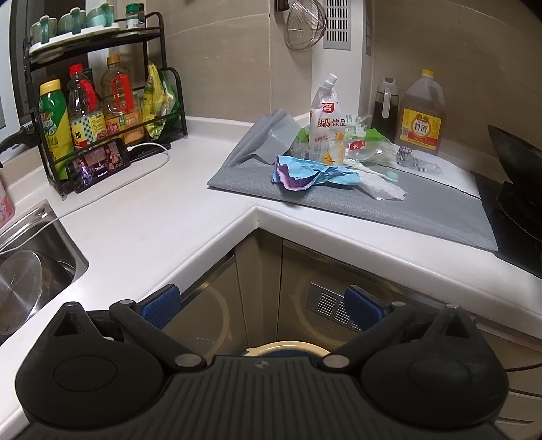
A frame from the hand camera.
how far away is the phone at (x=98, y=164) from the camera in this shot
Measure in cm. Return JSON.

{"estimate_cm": 49.2}

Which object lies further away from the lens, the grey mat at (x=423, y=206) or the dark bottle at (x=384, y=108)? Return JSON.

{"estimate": "dark bottle"}

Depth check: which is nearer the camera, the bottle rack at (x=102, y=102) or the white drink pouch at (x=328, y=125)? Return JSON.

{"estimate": "white drink pouch"}

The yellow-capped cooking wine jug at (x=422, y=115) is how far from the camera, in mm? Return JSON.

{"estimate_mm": 543}

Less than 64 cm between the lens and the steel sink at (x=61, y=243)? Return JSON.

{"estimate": true}

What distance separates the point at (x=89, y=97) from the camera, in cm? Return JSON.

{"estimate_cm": 41.7}

